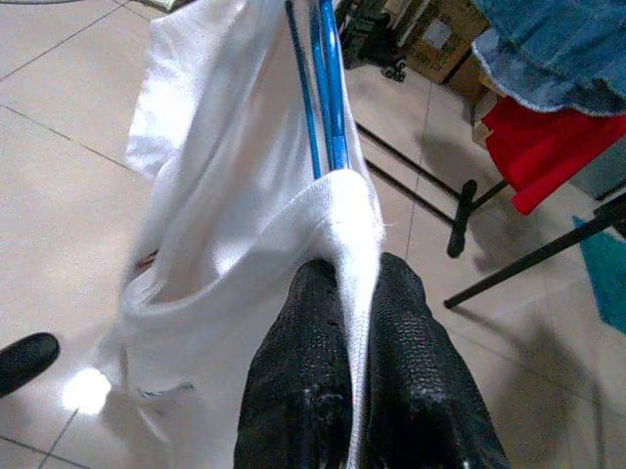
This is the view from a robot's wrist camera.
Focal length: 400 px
Input: Distance from pixel (47, 268) to pixel (84, 131)?
A: 74 in
B: 25 in
C: 14 in
D: 43 in
Output: C: 14 in
Input: Which object, pixel (84, 131) or pixel (47, 268), has more distance to the camera?
A: pixel (47, 268)
B: pixel (84, 131)
Output: B: pixel (84, 131)
Input: What is the Euclidean distance between pixel (12, 122) and pixel (424, 326)?
A: 79 in
B: 44 in
C: 141 in
D: 254 in
Output: B: 44 in
Input: Which object has the greater depth, pixel (361, 269) or pixel (12, 122)?
A: pixel (361, 269)
B: pixel (12, 122)
Output: B: pixel (12, 122)
